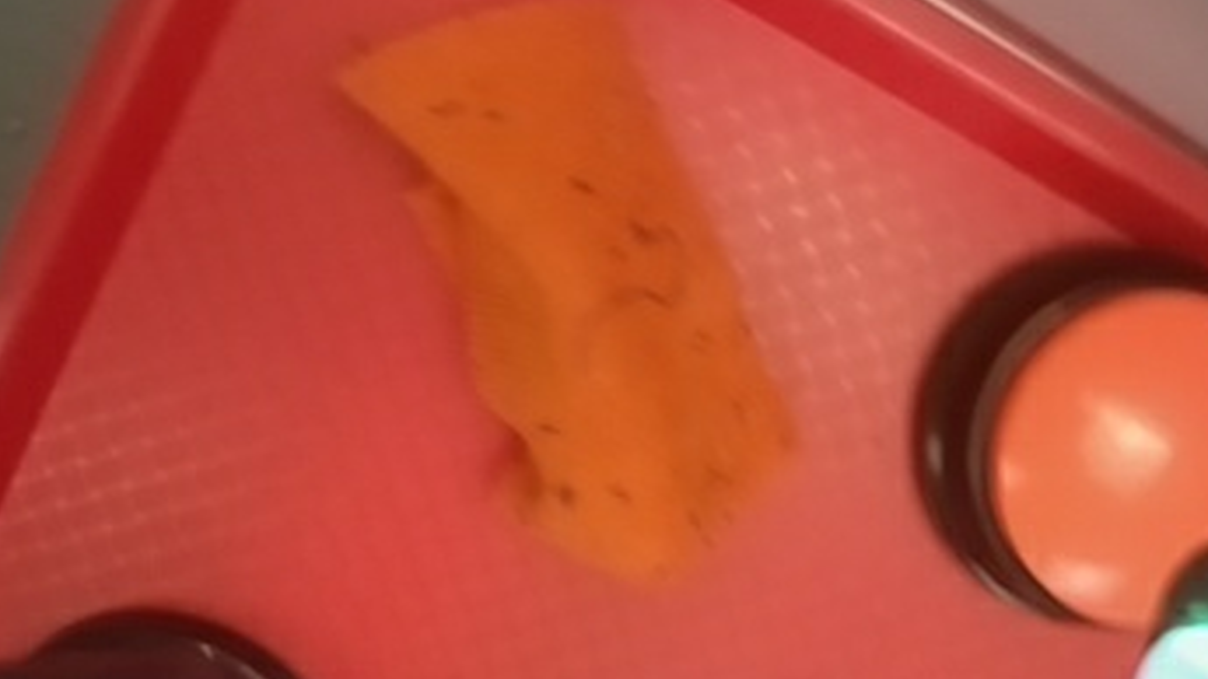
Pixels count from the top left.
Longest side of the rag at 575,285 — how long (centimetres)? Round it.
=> About 11 cm.
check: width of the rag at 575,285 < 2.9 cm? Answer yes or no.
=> No.
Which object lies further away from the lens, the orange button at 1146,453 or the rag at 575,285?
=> The orange button.
